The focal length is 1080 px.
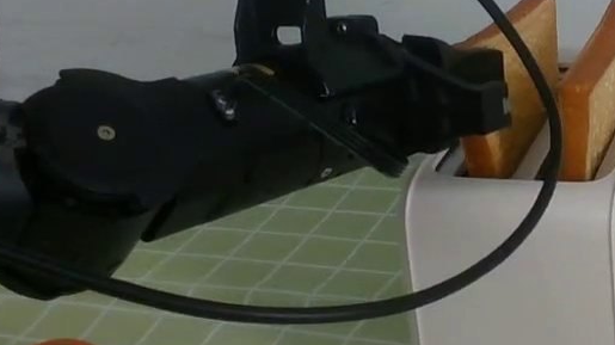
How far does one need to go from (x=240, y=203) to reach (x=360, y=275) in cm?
37.8

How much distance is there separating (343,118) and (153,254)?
0.473 metres

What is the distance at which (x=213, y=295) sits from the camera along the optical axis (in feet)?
2.702

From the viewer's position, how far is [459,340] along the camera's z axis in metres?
0.557

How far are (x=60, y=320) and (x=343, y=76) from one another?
0.445 m

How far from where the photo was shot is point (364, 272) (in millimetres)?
807

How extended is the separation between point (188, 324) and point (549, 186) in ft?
1.194

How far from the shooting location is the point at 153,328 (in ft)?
2.616

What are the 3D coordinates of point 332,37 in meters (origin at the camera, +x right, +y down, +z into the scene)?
(0.011, -0.059, 0.475)

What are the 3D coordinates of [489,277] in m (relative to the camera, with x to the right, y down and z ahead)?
(0.089, 0.053, 0.532)

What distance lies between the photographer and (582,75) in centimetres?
50.9

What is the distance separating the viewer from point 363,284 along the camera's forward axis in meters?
0.793

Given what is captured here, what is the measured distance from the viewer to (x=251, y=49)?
48.9cm

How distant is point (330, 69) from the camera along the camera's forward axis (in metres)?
0.462

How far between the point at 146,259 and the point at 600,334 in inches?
18.33

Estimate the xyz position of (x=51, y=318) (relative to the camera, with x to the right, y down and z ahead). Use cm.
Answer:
(-18.2, 10.5, 84.4)

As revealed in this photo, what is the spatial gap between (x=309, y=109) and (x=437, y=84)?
6.1 cm

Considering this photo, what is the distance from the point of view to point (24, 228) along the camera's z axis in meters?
0.388
